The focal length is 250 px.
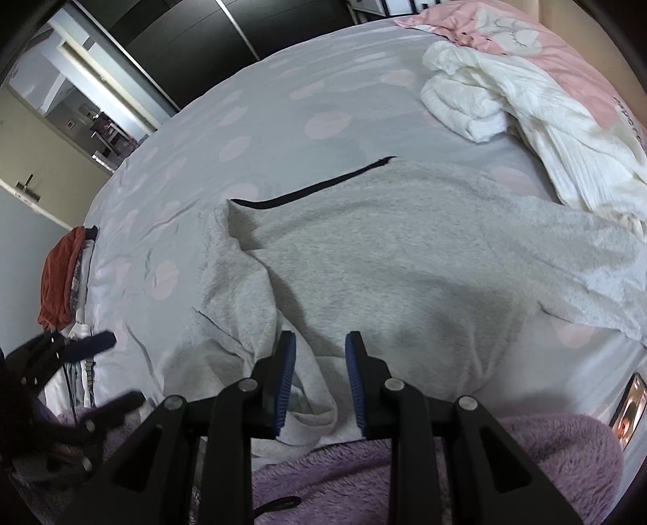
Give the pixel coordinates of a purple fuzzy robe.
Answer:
(445, 476)

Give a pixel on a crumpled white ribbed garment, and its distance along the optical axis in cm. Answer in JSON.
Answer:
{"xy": [505, 108], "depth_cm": 17.3}

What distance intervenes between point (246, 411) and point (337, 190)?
231mm

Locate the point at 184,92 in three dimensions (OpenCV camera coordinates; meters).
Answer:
(-1.010, -1.290, 1.226)

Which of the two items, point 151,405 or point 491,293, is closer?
point 491,293

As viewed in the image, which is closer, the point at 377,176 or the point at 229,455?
the point at 229,455

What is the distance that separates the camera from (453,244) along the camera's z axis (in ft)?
0.644

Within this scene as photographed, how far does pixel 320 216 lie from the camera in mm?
248

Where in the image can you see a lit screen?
[629, 408]

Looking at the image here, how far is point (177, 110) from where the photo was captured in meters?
1.325

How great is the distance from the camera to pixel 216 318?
0.727 ft

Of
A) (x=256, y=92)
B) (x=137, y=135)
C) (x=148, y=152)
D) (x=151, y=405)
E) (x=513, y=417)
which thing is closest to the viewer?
(x=513, y=417)

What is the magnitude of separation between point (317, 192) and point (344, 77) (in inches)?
11.45

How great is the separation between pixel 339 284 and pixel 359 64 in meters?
0.451

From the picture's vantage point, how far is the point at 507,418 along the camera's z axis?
0.126m

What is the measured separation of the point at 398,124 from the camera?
10.52 inches

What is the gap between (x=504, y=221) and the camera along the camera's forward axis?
0.607ft

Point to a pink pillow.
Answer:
(505, 36)

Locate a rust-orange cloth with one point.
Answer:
(60, 278)

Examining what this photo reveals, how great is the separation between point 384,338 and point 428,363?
0.041 m

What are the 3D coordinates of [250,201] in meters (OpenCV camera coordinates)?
(-0.092, -0.087, 0.292)

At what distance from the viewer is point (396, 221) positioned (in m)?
0.222
